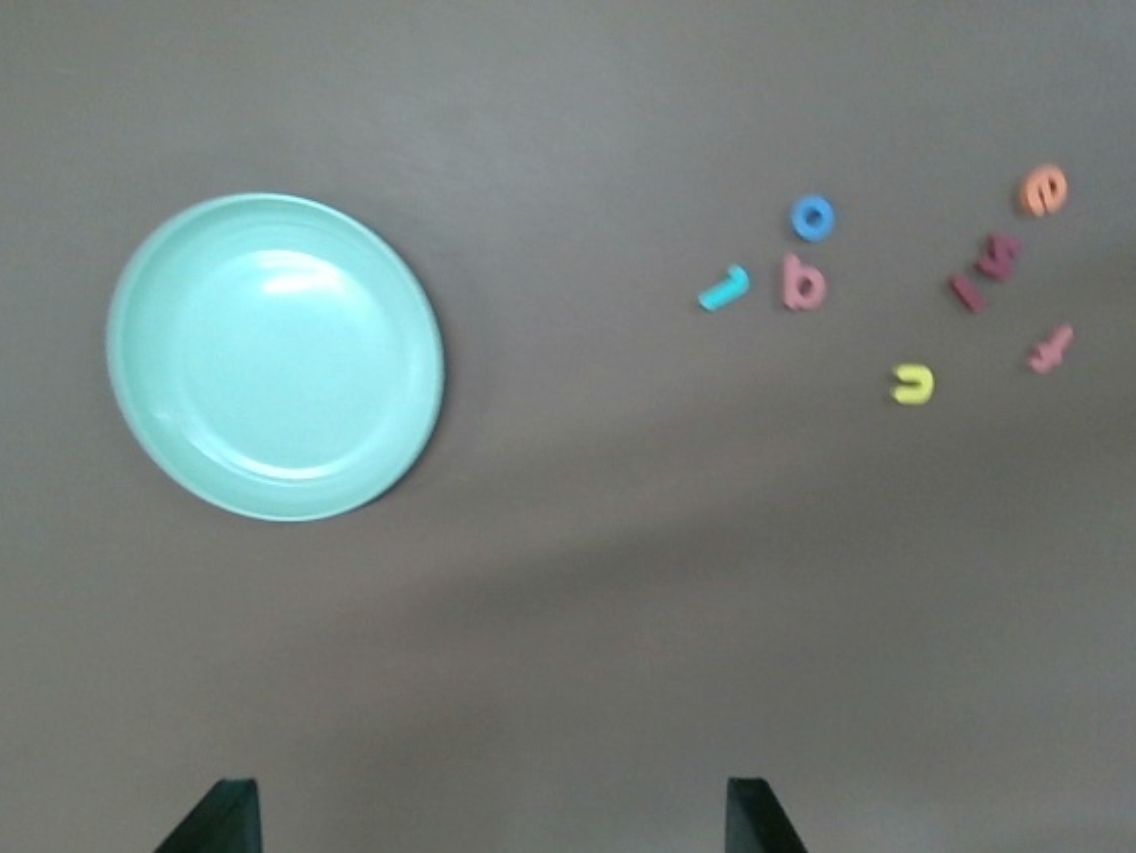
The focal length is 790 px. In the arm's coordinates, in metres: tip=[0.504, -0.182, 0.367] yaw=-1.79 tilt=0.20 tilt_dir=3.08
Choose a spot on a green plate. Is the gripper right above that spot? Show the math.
Green plate: pixel (277, 359)
Where the gripper would land: (511, 433)
Error right in the picture ≈ -0.146 m
Error up in the picture ≈ 0.053 m
Picture right, in the arm's axes = (cos(yaw), sin(yaw)) = (cos(-1.79), sin(-1.79)) = (-0.217, -0.976)
Picture up, in the arm's axes = (-sin(yaw), cos(yaw)) = (0.976, -0.217)
Move = error right × picture right + error up × picture up = -0.146 × (-0.217, -0.976) + 0.053 × (0.976, -0.217) = (0.083, 0.131) m
Target = tip + move = (0.504, -0.182) + (0.083, 0.131) = (0.587, -0.051) m
Length of the move = √(0.083² + 0.131²) = 0.155 m
Lined up (within 0.02 m)? 0.155 ≥ 0.02, so no
